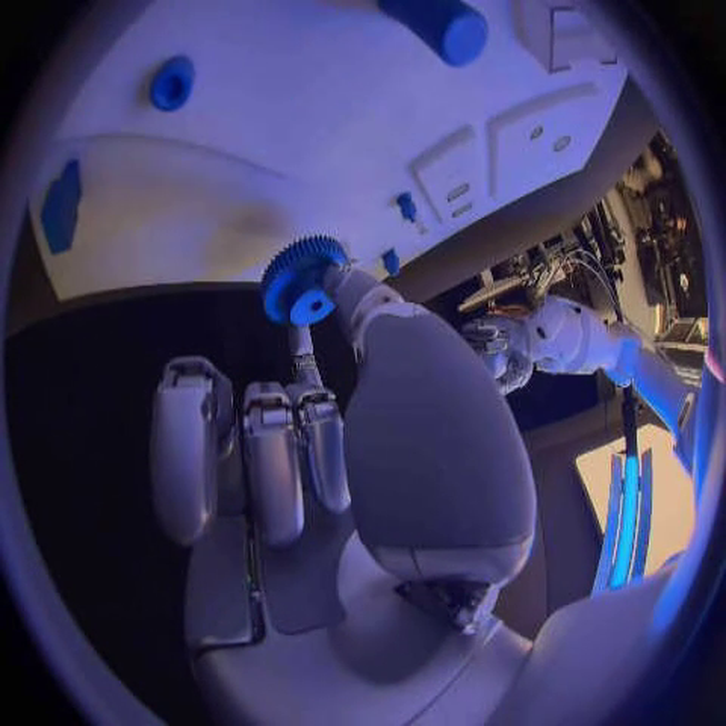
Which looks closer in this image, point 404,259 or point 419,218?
point 419,218

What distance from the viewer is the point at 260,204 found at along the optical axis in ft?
0.35

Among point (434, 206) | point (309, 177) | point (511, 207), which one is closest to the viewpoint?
point (309, 177)

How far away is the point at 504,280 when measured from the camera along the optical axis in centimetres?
125.5

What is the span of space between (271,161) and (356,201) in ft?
0.26

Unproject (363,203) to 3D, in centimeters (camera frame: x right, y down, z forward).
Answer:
(0.5, -10.4, 14.8)

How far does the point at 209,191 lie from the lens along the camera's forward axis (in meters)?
0.08

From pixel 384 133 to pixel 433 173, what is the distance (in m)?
0.06

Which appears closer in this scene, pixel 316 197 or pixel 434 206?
pixel 316 197

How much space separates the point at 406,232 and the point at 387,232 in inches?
1.08

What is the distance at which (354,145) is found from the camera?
9.1 cm

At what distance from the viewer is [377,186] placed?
13.4cm

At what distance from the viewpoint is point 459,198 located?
16.2cm

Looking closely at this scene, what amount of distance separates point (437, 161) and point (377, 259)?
148 mm

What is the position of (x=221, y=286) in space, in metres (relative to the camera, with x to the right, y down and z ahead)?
(-0.126, -0.057, 0.161)

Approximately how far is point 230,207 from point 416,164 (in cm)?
12.9

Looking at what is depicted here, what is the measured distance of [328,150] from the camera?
0.09 meters

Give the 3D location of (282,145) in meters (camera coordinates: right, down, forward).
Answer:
(-0.037, -0.085, 0.074)

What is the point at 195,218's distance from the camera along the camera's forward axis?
88 millimetres

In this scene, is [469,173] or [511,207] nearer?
[469,173]

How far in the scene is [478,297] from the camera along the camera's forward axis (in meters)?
1.46

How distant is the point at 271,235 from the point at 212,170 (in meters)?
0.07

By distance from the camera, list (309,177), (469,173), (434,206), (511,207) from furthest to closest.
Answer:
(511,207) → (434,206) → (469,173) → (309,177)
